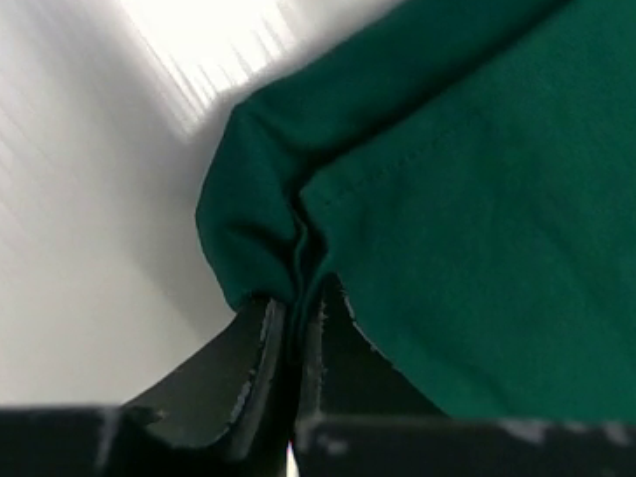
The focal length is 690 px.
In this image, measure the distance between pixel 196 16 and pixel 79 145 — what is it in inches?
1.42

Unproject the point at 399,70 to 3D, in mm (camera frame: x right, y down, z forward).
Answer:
(18, -38, 152)

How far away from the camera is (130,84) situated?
0.14 meters

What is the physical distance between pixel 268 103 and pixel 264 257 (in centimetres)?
3.3

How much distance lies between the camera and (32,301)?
15.1cm

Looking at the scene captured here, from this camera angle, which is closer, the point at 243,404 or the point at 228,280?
the point at 243,404

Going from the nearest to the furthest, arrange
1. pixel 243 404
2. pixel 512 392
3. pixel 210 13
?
pixel 243 404 → pixel 210 13 → pixel 512 392

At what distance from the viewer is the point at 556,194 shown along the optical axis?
0.546 ft

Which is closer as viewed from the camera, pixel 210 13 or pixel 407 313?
pixel 210 13

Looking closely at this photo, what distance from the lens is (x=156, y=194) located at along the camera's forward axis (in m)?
0.15

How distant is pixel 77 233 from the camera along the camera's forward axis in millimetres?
149

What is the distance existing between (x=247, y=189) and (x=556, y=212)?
0.08 metres

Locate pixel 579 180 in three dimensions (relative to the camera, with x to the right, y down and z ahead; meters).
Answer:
(0.064, -0.014, 0.166)

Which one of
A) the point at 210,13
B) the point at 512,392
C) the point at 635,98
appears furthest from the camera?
the point at 512,392

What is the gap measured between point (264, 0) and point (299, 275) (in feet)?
0.19

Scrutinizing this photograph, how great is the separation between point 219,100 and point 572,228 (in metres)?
0.09

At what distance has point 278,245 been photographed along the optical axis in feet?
0.49

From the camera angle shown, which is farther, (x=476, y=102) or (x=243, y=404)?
(x=476, y=102)

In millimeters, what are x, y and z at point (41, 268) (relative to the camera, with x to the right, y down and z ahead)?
(-60, 6, 149)

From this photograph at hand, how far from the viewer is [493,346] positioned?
179 mm

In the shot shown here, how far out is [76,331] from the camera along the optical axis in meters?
0.16

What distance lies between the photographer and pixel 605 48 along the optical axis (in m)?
0.15

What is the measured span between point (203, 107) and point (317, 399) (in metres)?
0.09
